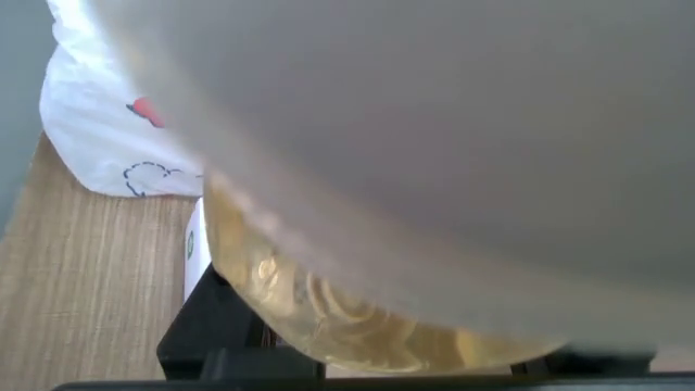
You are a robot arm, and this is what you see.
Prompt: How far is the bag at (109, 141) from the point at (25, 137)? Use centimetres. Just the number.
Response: 6.2

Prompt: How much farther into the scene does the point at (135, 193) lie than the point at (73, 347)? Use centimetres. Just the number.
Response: 6.5

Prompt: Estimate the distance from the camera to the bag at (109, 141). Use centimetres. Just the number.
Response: 23.9

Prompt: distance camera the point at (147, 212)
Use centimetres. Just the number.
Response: 25.5

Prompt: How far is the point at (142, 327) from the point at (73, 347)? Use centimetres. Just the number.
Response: 3.3

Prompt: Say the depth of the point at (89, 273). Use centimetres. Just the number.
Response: 21.5

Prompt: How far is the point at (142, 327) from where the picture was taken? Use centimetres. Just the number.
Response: 21.1

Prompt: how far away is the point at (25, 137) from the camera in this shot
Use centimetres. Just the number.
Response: 24.4

